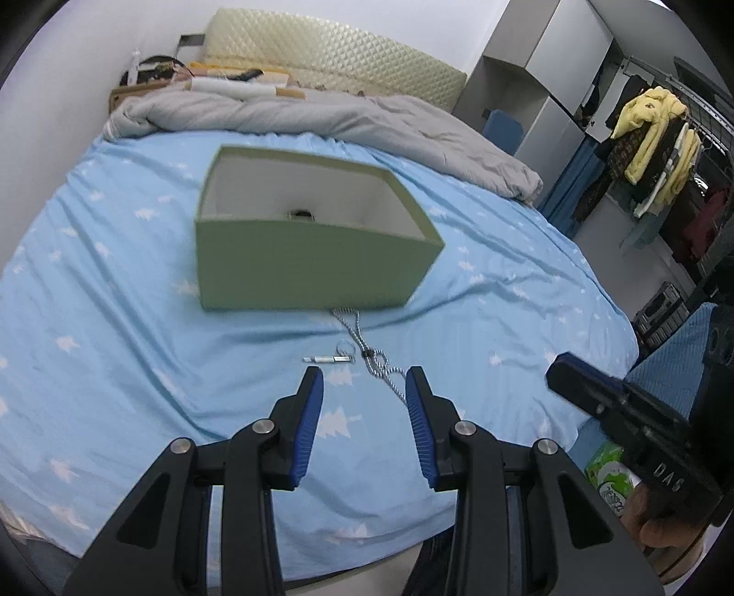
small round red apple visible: no
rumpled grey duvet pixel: (x=321, y=119)
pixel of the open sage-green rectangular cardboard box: (x=312, y=271)
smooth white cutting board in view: no
